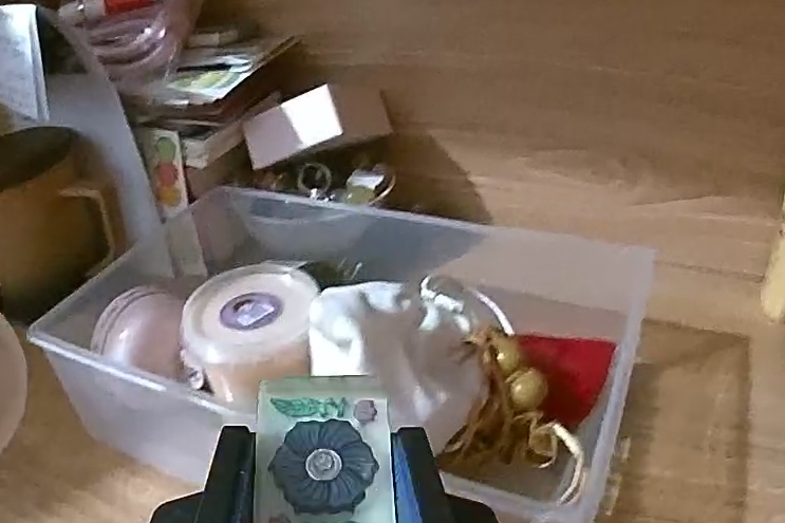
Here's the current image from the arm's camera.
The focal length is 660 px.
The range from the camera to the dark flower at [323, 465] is 116 mm.
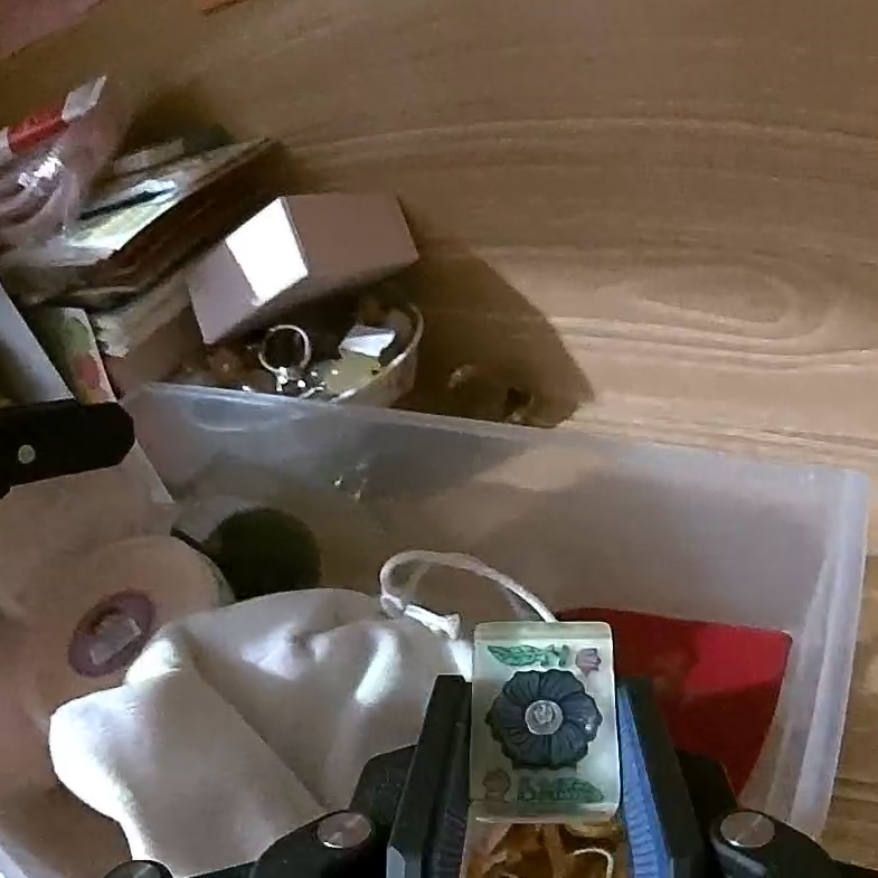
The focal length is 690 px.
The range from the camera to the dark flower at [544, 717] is 116 mm.
